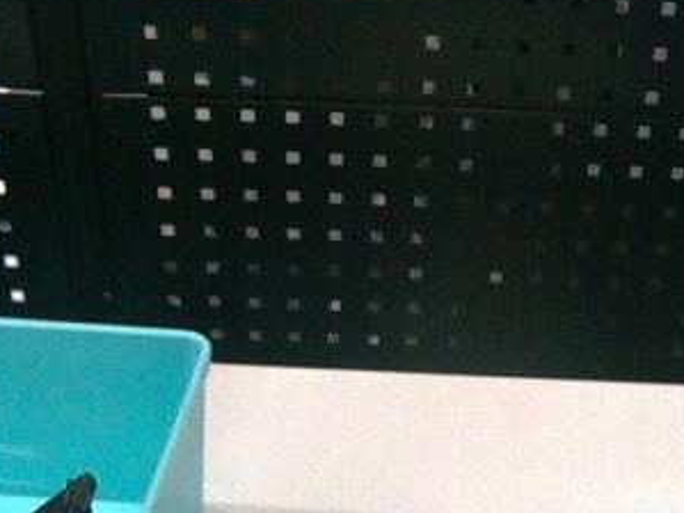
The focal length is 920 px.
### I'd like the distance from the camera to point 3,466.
Around 0.449 m.

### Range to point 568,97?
0.751 m from the camera.

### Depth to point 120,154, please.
Its depth is about 0.790 m.

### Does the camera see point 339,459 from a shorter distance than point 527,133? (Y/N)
Y

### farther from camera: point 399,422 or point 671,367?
Point 671,367 is further away.

